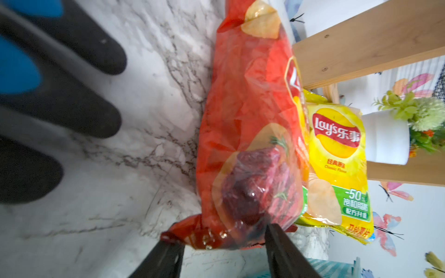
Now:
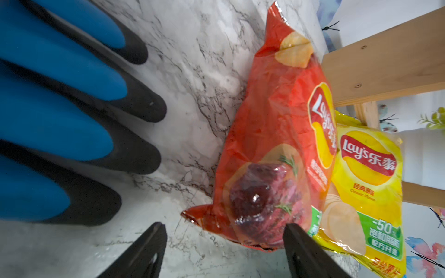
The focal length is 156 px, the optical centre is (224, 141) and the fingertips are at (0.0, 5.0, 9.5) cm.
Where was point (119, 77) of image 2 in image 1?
out of view
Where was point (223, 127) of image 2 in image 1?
[198, 98]
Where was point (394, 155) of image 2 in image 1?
[358, 127]
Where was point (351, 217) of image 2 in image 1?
[327, 192]
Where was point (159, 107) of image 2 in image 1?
[115, 51]
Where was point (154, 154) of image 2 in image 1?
[111, 109]
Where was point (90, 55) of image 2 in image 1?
out of view
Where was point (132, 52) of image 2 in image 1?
out of view
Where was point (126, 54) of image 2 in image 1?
out of view
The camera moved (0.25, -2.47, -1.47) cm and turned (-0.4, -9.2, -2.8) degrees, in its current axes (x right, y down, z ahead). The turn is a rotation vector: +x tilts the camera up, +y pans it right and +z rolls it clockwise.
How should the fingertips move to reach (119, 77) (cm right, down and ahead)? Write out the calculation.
Same point in image 1: out of view, so can't triangulate
Depth ≈ 8.1 cm
Right of the camera ≈ -5.5 cm
Down from the camera ≈ -3.1 cm
Offset = (right, down, depth) − fingertips = (-5.5, -3.1, 8.1) − (0.0, 5.0, 9.5) = (-5.5, -8.1, -1.4) cm
Would closing now pinch that exact spot? no
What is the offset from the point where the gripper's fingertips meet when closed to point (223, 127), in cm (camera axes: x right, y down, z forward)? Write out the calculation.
Same point in image 1: (198, 98)
Lens distortion: small
Corrected for the turn = (198, 98) rotated by (0.4, 9.2, 2.8) degrees = (225, 97)
Parallax in y = 97 − 127 = -30 px
Pixels from centre = 97 − 141 = -44 px
Depth = (focal length × move down − pixels from centre × move ahead) ÷ parallax = (156 × (-2.47) − (-44) × (-1.47)) ÷ (-30) = (-385.32 − 64.68) ÷ (-30) = -450 ÷ (-30) = 15.0 cm
Right of the camera = (x − centre x) × depth ÷ focal length = (223 − 224) × 15.0 ÷ 156 = -0.1 cm
Down from the camera = (y − centre y) × depth ÷ focal length = (127 − 141) × 15.0 ÷ 156 = -1.3 cm
Offset = (right, down, depth) − fingertips = (-0.1, -1.3, 15.0) − (0.0, 5.0, 9.5) = (-0.1, -6.3, 5.5) cm
Would closing now pinch that exact spot? no
